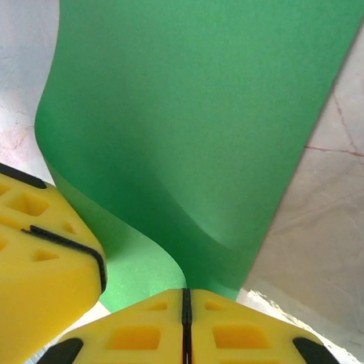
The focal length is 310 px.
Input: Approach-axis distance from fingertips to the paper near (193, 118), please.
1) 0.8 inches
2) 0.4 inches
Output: 1
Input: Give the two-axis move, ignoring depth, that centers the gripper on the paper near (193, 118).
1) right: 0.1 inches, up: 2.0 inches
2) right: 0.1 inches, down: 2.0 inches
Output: 1
